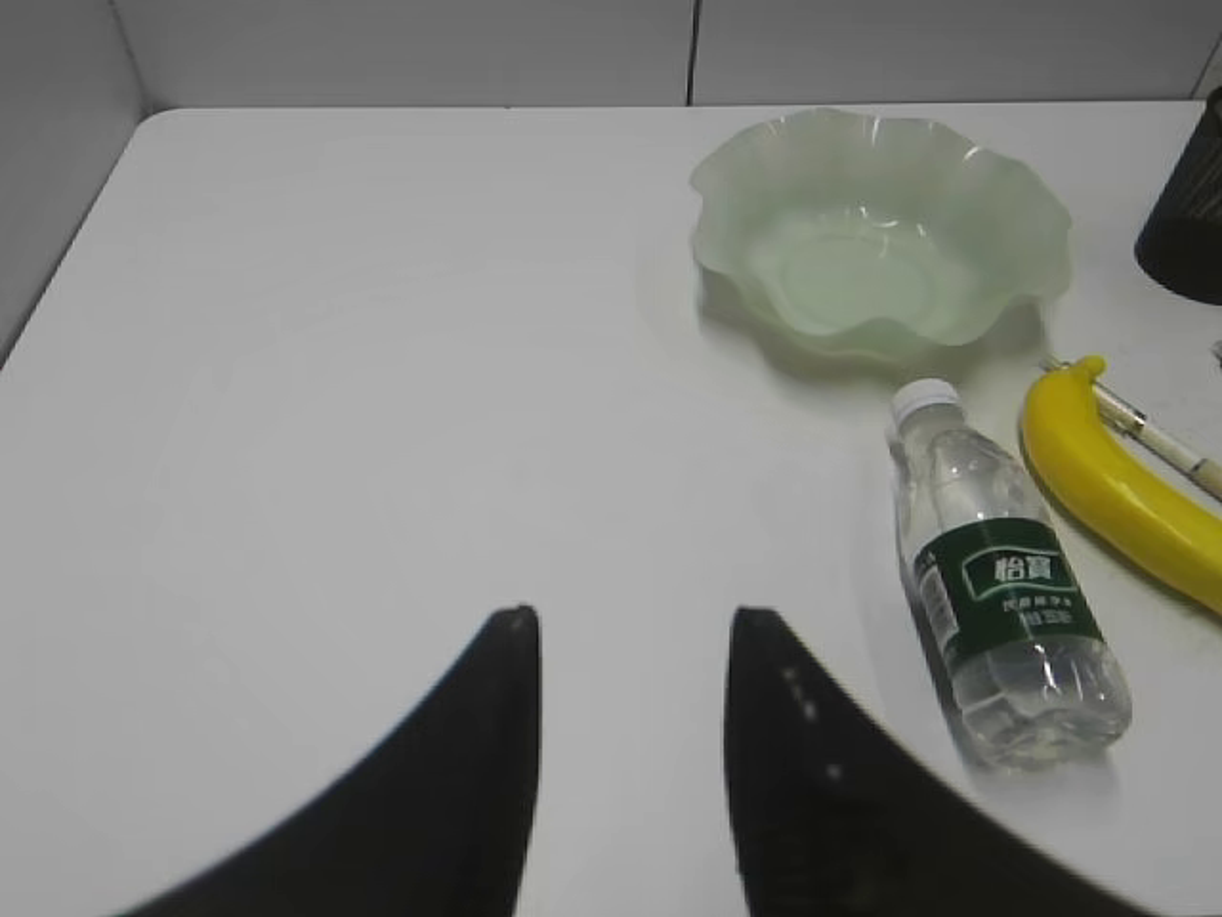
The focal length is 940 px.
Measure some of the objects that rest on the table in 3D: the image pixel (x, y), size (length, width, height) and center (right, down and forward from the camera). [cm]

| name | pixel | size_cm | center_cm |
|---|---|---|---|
| clear plastic water bottle | [1035, 681] | [17.2, 5.5, 5.4] | [14.7, 3.9, 39.6] |

